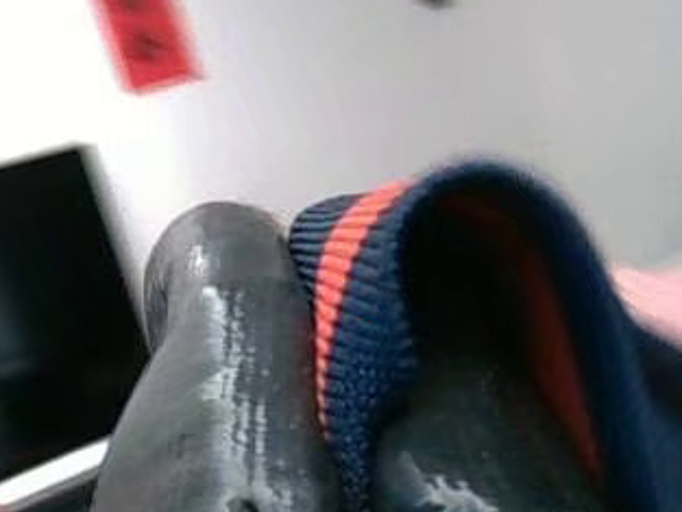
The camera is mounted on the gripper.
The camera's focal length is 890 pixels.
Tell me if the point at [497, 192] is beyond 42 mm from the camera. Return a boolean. true
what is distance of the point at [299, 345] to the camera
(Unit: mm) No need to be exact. Around 64 mm.
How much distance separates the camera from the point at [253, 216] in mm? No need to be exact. 83 mm or so.
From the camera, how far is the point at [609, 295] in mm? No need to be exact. Around 67 mm.
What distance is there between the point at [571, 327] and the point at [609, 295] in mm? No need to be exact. Just about 4 mm.
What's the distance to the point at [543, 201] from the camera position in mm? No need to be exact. That's 67 mm.
